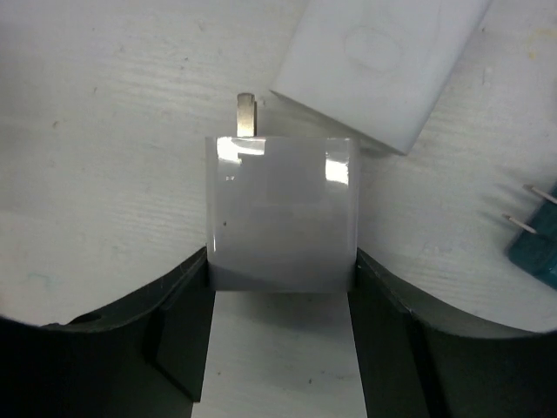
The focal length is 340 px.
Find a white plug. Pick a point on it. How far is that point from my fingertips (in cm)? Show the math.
Where the fingertips would meet: pixel (282, 255), depth ~ 14.9 cm
White plug: pixel (281, 213), depth ~ 12.1 cm
Ahead = object depth - fingertip depth = 12.1 - 14.9 = -2.8 cm
Right of the fingertips ~ 0.0 cm
Down from the fingertips ~ -1.8 cm
Straight-line distance = sqrt(ahead**2 + right**2 + down**2) = sqrt((-2.8)**2 + 0.0**2 + (-1.8)**2) = 3.3 cm
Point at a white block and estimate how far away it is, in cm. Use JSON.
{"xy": [379, 61], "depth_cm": 10.8}
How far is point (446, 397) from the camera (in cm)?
6.1
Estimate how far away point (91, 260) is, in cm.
17.4
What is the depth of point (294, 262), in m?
0.12
